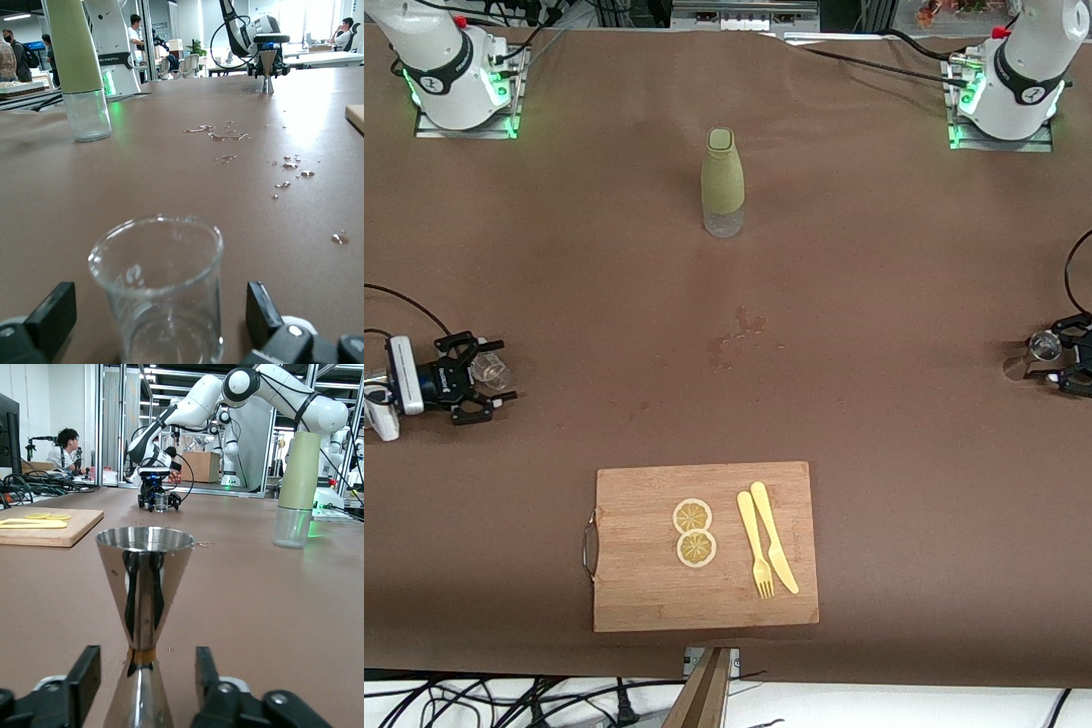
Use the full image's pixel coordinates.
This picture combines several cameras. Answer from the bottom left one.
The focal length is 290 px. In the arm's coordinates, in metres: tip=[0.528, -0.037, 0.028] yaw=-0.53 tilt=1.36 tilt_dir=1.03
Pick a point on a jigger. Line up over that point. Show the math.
Jigger: pixel (143, 590)
Going straight down, the gripper lands at: (146, 719)
Offset right in the picture ≈ -0.002 m
Offset up in the picture ≈ -0.030 m (measured parallel to the ground, though from here the point appears above the landing spot)
Picture right, in the arm's axes = (cos(yaw), sin(yaw)) = (cos(-0.53), sin(-0.53)) = (0.863, -0.506)
Picture up, in the arm's axes = (-sin(yaw), cos(yaw)) = (0.506, 0.863)
Move = offset right * picture right + offset up * picture up = -0.002 * (0.863, -0.506) + (-0.030) * (0.506, 0.863) = (-0.017, -0.025) m
Goal = tip + move = (0.528, -0.037) + (-0.017, -0.025) = (0.511, -0.062) m
Length of the move = sqrt((-0.017)^2 + (-0.025)^2) = 0.030 m
Lined up before moving (within 0.02 m)? 0.030 >= 0.02, so no
